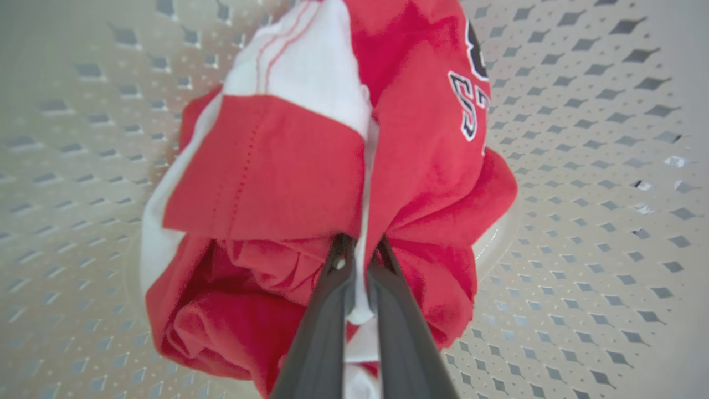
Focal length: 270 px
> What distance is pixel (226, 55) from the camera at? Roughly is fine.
about 11 cm
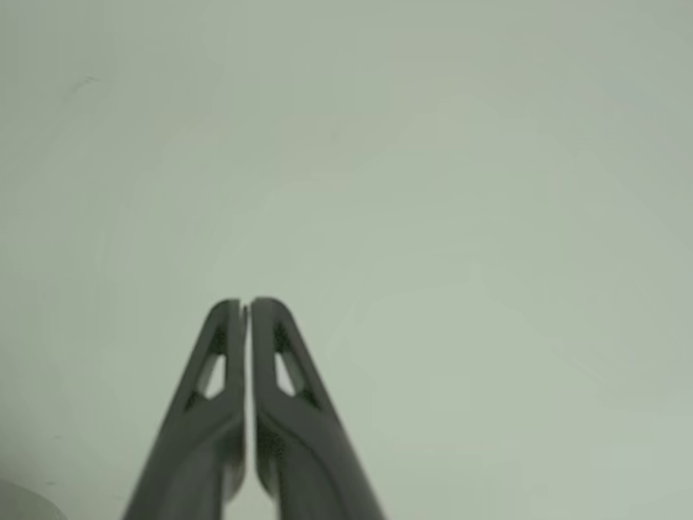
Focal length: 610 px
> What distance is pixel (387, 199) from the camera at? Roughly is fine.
about 65 cm
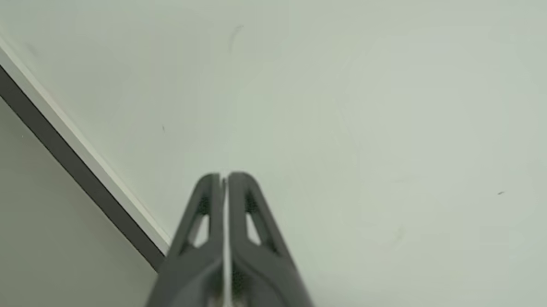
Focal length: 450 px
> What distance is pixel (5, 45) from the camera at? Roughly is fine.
about 61 cm
